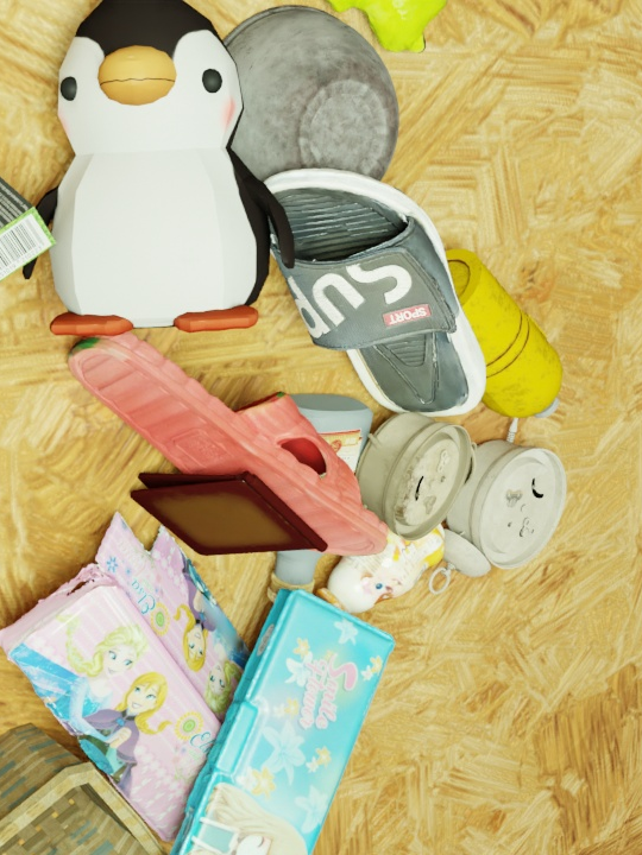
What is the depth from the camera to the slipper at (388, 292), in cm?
73.0
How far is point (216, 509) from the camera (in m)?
0.734
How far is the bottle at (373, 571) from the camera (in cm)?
85.9
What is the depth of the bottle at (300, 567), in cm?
81.7
